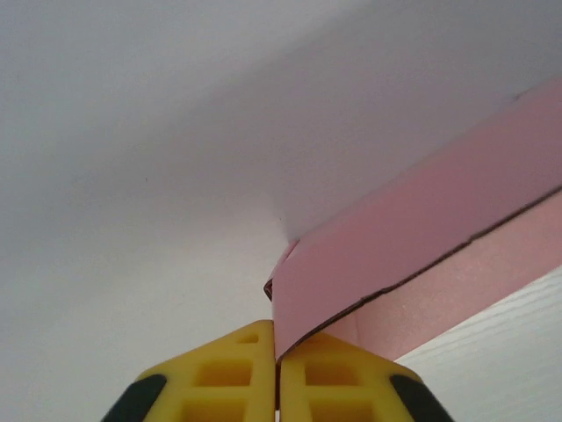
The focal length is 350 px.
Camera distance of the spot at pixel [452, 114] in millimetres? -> 189 millimeters
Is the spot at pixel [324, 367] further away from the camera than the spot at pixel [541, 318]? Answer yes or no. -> No
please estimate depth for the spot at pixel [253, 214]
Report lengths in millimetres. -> 200 millimeters
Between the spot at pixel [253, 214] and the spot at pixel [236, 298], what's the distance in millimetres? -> 51 millimeters
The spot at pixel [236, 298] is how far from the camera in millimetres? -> 204 millimeters
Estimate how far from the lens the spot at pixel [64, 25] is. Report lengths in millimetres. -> 196 millimeters
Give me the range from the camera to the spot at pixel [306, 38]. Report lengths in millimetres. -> 190 millimeters
